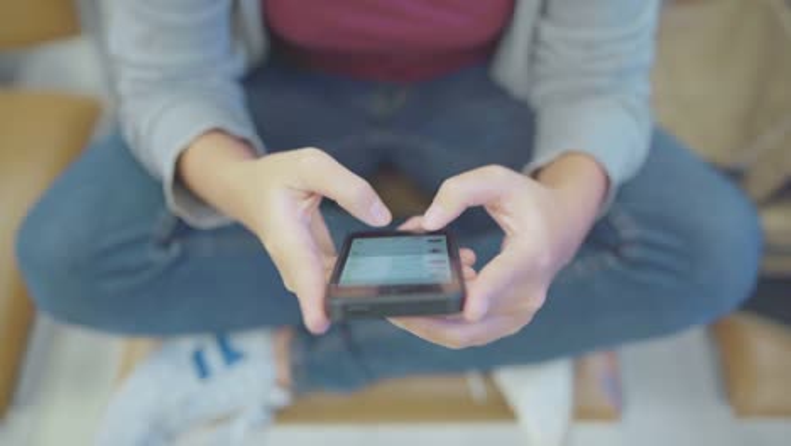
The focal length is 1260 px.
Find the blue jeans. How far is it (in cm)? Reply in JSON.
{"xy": [423, 139], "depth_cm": 97.3}
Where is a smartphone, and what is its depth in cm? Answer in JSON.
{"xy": [396, 276], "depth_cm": 71.8}
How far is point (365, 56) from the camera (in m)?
0.981
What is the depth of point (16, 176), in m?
1.112
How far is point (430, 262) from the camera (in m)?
0.728
